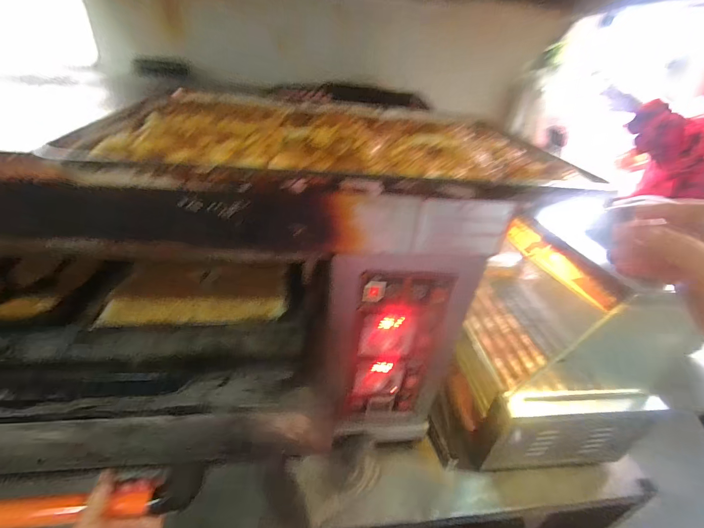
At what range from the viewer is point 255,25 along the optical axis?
1161mm

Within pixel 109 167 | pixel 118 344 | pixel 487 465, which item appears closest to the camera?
pixel 109 167

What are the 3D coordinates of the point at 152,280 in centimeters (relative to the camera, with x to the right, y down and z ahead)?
(-45.9, 3.8, 75.1)

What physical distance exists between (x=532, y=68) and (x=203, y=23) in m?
1.150

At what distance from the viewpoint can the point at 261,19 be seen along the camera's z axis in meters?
1.154

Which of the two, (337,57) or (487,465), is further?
(337,57)

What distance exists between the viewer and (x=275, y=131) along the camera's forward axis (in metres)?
0.461

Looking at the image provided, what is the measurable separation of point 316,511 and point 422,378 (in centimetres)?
30.2

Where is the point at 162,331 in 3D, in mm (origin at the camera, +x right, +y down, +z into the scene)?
(-384, 137, 660)

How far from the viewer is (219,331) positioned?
0.682 metres

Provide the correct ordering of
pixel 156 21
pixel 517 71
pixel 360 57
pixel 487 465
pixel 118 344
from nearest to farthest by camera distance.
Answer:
1. pixel 118 344
2. pixel 487 465
3. pixel 156 21
4. pixel 517 71
5. pixel 360 57

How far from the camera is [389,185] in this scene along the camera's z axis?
32.8 centimetres

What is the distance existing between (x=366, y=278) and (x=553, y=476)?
68.6cm

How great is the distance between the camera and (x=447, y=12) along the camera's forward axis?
1.188 metres

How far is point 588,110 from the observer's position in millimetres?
1075

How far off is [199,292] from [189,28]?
92.9 cm

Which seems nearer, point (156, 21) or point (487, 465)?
point (487, 465)

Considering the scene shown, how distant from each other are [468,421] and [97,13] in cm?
162.1

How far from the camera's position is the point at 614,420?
732 millimetres

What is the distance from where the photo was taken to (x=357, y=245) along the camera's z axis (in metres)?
0.451

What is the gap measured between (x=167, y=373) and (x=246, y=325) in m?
0.165

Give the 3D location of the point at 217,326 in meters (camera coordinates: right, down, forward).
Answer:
(-0.283, 0.131, 0.686)
